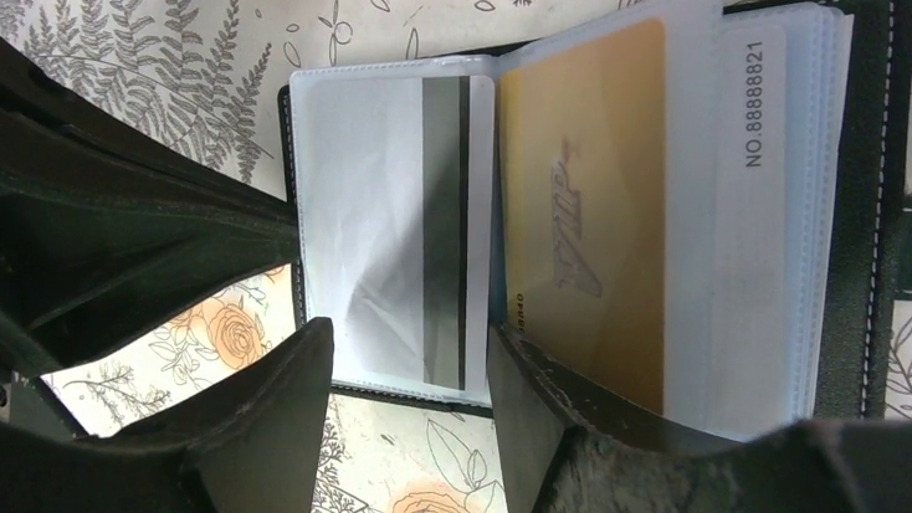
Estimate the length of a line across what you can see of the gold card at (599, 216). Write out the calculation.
Real span ≈ 3.7 cm
Opposite edges: (505, 216), (664, 216)
Apparent span = 664 - 505 = 159 px
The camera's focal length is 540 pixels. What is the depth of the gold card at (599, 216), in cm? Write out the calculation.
Depth = focal length × real span / apparent span = 540 × 3.7 / 159 = 12.6 cm
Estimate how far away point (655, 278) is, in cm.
11.6
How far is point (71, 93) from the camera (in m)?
0.128
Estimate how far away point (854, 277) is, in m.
0.112
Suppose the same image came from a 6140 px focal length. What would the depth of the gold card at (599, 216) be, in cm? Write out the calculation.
Depth = focal length × real span / apparent span = 6140 × 3.7 / 159 = 142.9 cm
